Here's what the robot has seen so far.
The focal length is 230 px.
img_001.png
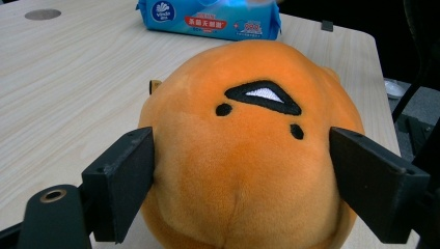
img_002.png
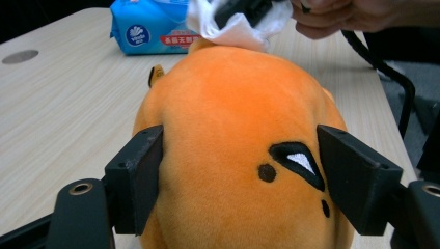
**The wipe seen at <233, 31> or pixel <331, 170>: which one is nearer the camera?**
Pixel <331, 170>

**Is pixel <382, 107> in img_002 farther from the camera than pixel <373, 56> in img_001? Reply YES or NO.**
NO

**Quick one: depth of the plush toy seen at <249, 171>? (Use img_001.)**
73 mm

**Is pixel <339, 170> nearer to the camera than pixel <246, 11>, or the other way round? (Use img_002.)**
Pixel <339, 170>

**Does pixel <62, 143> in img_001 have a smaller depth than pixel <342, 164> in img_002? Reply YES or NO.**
NO

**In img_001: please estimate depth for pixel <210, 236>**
74 mm

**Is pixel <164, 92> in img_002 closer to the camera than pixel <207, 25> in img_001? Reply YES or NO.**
YES

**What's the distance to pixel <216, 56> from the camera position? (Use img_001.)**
98 mm

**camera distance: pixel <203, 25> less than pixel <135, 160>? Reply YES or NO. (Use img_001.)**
NO

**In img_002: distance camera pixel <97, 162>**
194 mm

